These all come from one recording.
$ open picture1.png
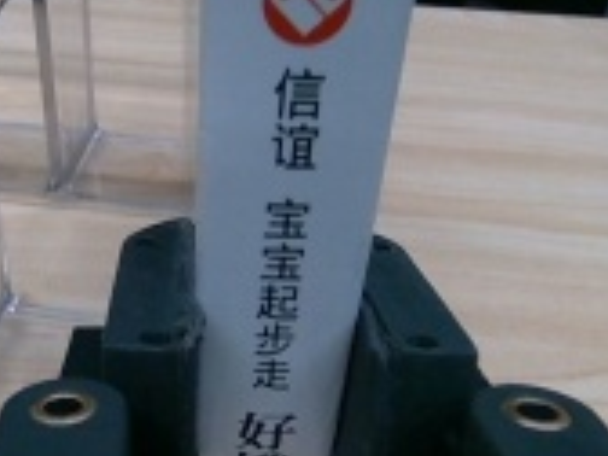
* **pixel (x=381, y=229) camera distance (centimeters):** 26.0
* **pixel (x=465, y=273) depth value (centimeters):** 24.7
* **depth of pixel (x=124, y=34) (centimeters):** 36.0
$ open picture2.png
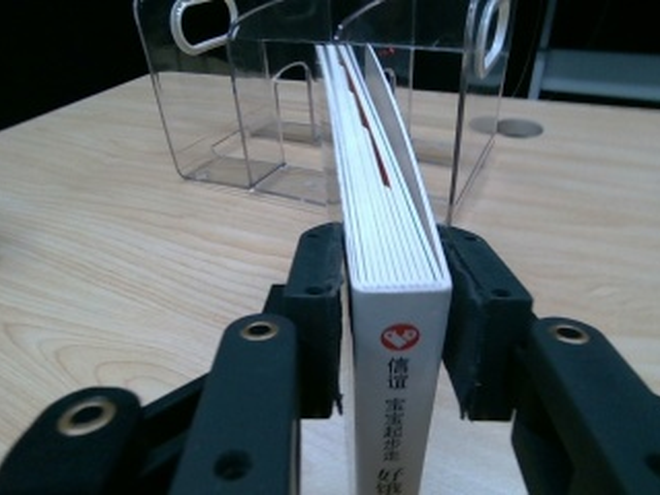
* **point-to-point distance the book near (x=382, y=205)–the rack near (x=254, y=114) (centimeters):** 26.6
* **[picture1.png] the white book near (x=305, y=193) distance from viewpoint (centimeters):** 7.4
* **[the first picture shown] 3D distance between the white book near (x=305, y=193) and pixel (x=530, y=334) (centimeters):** 17.0
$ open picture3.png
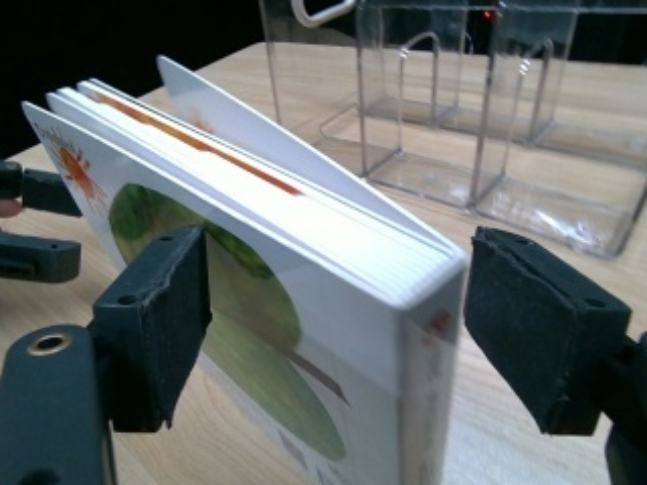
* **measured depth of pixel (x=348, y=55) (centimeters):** 37.6
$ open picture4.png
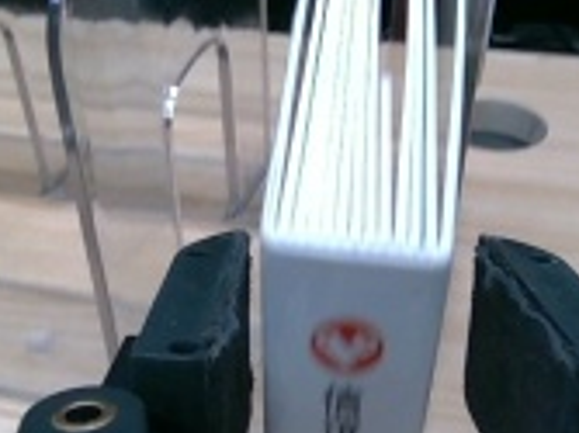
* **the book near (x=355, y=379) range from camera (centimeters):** 7.3
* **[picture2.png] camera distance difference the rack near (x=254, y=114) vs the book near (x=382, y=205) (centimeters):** 24.1
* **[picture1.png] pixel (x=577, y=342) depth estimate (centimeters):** 22.8
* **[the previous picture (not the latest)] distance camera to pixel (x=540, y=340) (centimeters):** 7.8
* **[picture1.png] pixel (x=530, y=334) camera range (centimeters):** 22.9
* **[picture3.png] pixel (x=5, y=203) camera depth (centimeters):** 24.2
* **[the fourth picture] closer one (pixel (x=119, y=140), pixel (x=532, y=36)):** pixel (x=119, y=140)
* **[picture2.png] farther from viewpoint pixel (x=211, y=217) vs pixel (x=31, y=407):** pixel (x=211, y=217)
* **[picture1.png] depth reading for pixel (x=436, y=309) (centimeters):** 8.5
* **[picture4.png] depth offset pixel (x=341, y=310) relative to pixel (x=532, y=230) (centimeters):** -21.4
